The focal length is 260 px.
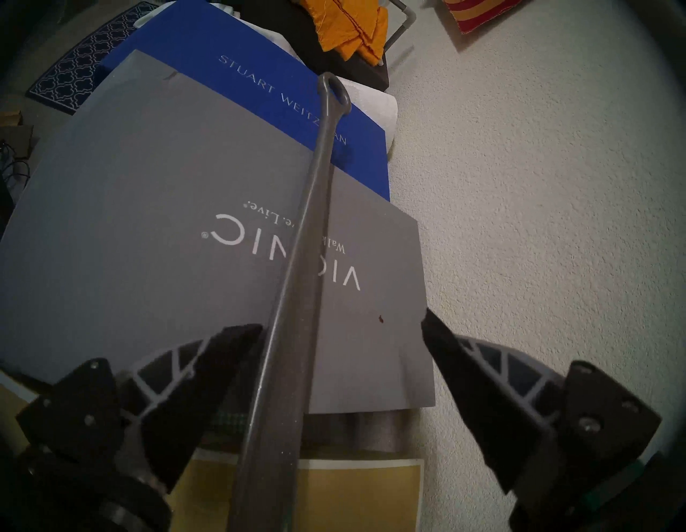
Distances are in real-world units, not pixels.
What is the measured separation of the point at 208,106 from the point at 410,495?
11.79 inches

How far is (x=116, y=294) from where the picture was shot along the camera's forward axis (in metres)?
0.09

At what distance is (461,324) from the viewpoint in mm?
252

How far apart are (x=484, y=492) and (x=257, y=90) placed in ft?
1.29

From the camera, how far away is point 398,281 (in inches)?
8.81

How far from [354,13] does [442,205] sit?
323mm

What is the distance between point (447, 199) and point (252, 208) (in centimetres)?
25.2

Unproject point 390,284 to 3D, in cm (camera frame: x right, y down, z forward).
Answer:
(4.2, 2.0, 21.5)

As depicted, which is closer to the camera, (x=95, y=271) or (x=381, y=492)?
(x=95, y=271)

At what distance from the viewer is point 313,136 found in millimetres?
256

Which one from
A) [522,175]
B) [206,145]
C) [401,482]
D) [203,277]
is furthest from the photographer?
[522,175]

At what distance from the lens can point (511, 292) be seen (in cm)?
22.2

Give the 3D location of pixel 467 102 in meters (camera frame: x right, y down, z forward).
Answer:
(0.177, -0.218, 0.330)

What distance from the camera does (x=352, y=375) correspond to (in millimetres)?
159

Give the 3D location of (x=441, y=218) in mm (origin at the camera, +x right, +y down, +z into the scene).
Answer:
(125, -51, 314)

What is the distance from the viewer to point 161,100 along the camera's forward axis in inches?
5.01

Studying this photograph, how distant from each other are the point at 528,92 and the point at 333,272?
0.31 metres

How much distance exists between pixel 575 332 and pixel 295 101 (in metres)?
0.32

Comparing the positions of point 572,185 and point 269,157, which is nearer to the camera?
point 269,157

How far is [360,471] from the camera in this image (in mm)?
148

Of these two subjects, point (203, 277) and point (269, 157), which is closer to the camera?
point (203, 277)

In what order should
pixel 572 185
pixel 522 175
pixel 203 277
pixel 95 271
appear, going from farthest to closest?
pixel 522 175, pixel 572 185, pixel 203 277, pixel 95 271

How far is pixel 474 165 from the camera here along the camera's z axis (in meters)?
0.30
